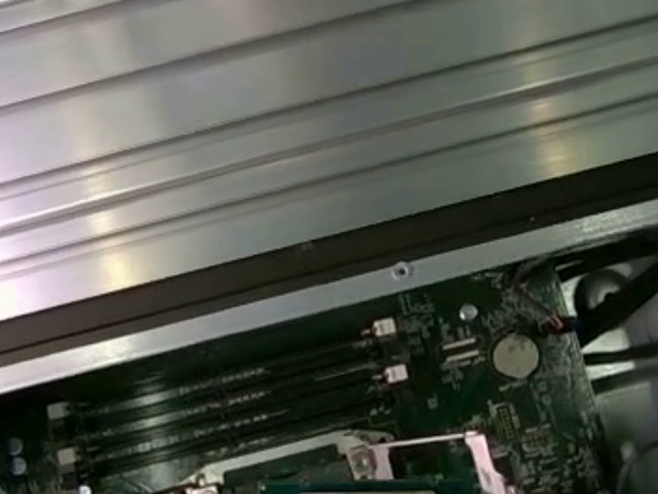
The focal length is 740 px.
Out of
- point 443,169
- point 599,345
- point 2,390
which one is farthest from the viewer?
point 443,169

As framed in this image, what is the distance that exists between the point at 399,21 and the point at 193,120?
4.64 inches

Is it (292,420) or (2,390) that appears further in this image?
(292,420)

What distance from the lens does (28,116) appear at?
1.258 ft

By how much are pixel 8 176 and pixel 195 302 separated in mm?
236

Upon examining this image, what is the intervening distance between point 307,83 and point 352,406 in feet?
0.545

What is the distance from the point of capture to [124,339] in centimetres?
19.0

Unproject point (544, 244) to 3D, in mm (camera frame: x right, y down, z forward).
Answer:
(56, -1, 193)

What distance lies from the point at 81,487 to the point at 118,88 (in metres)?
0.199

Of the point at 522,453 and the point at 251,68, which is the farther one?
the point at 251,68

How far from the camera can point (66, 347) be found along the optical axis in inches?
7.48

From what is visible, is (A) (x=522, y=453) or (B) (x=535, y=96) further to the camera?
(B) (x=535, y=96)

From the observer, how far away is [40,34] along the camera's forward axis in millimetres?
388

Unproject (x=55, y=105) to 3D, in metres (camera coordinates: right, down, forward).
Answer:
(-0.143, -0.074, 0.384)

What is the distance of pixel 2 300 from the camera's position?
373 mm

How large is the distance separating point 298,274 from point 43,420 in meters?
0.202

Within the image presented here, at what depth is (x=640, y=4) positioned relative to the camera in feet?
1.264

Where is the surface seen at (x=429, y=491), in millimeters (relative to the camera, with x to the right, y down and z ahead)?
(21, 52, 156)

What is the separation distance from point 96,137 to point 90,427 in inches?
5.83

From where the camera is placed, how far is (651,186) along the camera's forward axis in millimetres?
194

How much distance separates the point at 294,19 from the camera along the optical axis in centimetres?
38.7

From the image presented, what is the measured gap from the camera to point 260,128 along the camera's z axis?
38.2 cm

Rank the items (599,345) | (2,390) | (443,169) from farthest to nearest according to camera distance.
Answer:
(443,169) → (599,345) → (2,390)
